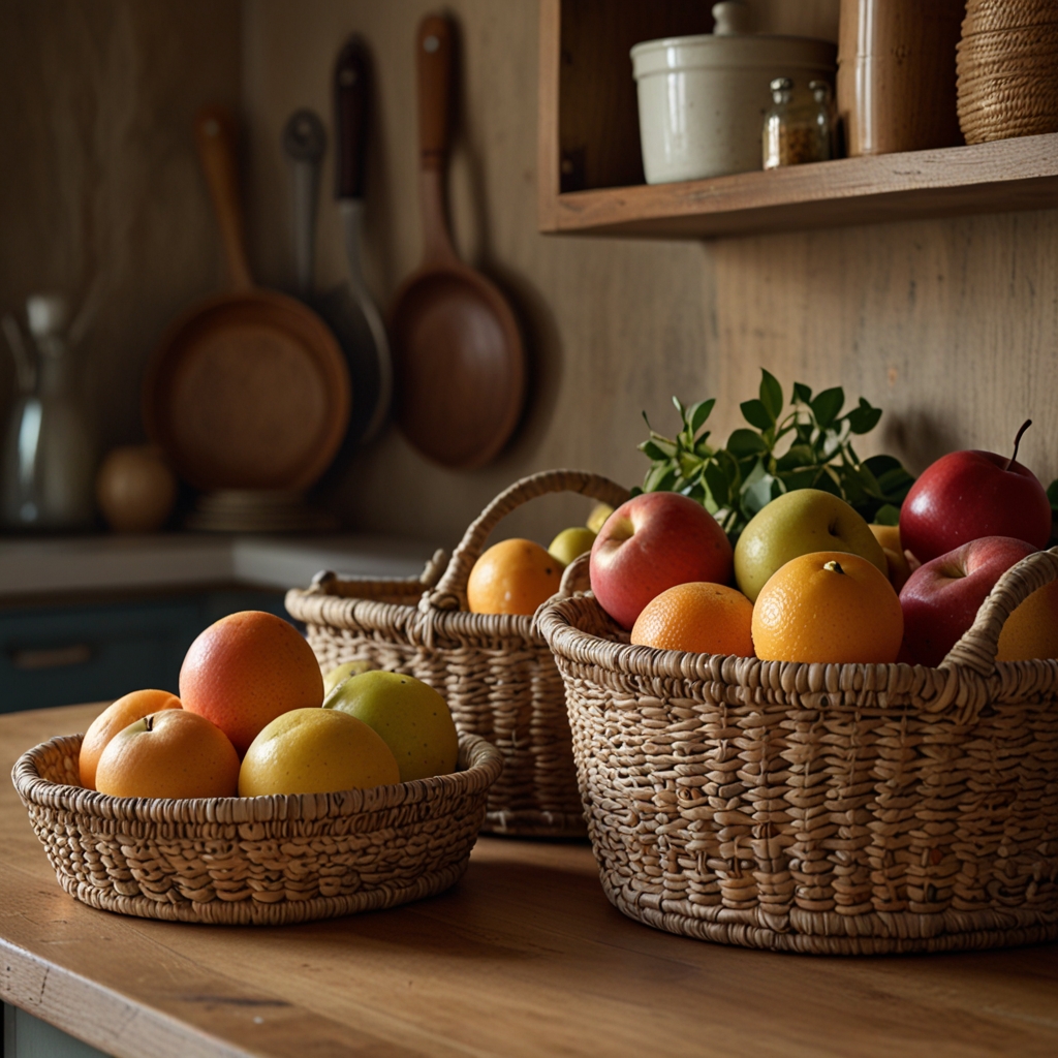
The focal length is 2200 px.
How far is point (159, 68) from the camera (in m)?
2.253
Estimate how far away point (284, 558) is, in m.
1.950
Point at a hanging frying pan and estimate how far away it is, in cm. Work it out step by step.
Pixel: (245, 365)
Endpoints: (213, 107), (260, 486)
Size in the image = √((260 - 213)² + (486 - 107)²) = 382 px
Physical size ≈ 38.1 cm
Depth = focal length × physical size / size in the image = 2200 × 38.1 / 382 = 219.4 cm
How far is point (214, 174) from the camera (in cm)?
222.3
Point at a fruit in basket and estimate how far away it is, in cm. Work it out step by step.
Pixel: (315, 755)
Endpoints: (244, 759), (390, 751)
Size in the image = √((390 - 244)² + (759 - 751)²) = 146 px
Physical size ≈ 7.6 cm
Depth = focal length × physical size / size in the image = 2200 × 7.6 / 146 = 114.5 cm
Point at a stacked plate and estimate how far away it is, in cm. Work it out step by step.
Pixel: (257, 512)
Endpoints: (191, 511), (334, 517)
Size in the image = √((334 - 191)² + (517 - 511)²) = 143 px
Physical size ≈ 13.7 cm
Depth = focal length × physical size / size in the image = 2200 × 13.7 / 143 = 210.8 cm
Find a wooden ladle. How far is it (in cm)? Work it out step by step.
Pixel: (450, 307)
Endpoints: (426, 18), (464, 469)
Size in the image = √((464 - 426)² + (469 - 18)²) = 453 px
Physical size ≈ 41.3 cm
Depth = focal length × physical size / size in the image = 2200 × 41.3 / 453 = 200.6 cm
